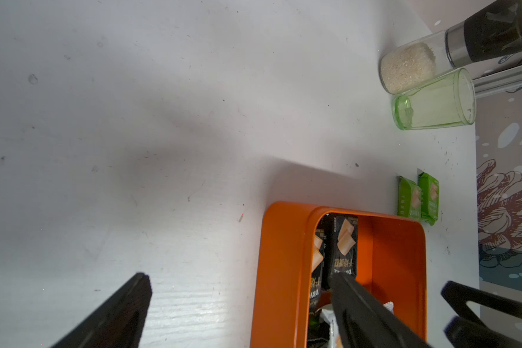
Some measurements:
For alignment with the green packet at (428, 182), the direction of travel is right.
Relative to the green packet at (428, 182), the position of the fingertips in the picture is lower.
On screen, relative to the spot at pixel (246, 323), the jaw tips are higher.
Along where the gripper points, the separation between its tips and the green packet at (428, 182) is 232 millimeters.
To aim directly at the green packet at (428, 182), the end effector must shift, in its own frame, down.
